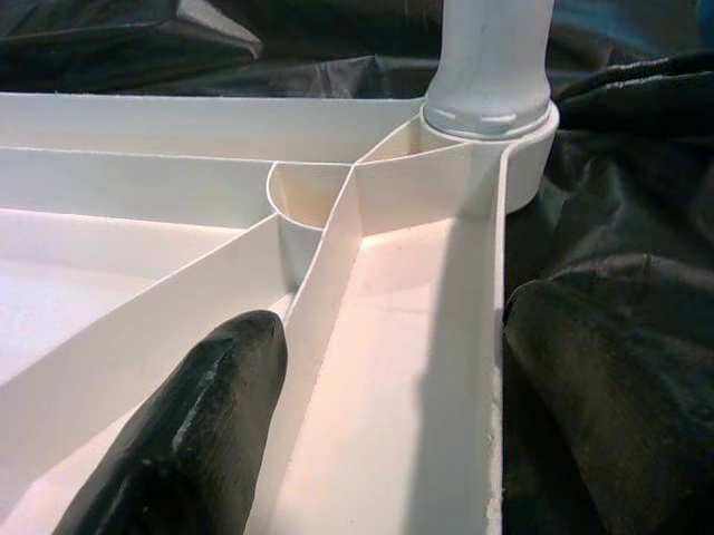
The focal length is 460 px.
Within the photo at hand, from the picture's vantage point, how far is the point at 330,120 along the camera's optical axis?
0.223m

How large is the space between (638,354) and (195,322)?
12.9cm

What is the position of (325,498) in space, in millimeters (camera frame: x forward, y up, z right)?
(113, -58, -9)

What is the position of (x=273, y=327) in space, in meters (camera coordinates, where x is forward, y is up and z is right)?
(0.095, -0.013, -0.019)

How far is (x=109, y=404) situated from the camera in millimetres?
132

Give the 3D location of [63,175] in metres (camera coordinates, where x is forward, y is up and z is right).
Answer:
(0.215, 0.044, -0.144)

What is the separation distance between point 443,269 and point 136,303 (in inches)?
4.18

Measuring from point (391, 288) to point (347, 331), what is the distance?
0.025 m

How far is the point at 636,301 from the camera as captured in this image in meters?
0.146

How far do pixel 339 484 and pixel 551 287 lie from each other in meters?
0.071

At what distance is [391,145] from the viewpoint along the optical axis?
19.1 centimetres

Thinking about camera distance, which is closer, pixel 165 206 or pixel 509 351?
pixel 509 351

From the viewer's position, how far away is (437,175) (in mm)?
181

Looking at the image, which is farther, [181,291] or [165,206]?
[165,206]

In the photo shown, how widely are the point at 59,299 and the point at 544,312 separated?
0.189 m

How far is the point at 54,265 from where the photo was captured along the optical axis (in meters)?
0.203

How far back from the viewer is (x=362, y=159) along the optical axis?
179 millimetres

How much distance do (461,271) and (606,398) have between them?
103 millimetres

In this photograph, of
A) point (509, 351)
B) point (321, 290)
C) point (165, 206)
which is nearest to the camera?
point (509, 351)

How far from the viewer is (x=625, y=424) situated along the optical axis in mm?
65

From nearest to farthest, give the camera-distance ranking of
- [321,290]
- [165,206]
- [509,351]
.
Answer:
[509,351], [321,290], [165,206]

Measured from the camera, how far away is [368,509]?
10.9cm

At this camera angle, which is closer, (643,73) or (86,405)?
(86,405)
